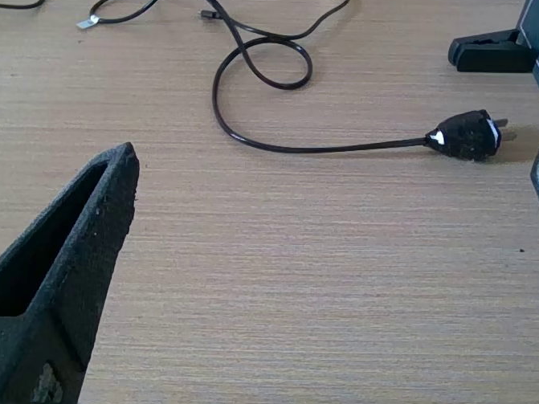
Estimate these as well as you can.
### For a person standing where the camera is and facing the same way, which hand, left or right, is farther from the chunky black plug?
left

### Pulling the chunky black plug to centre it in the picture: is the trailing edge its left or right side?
right

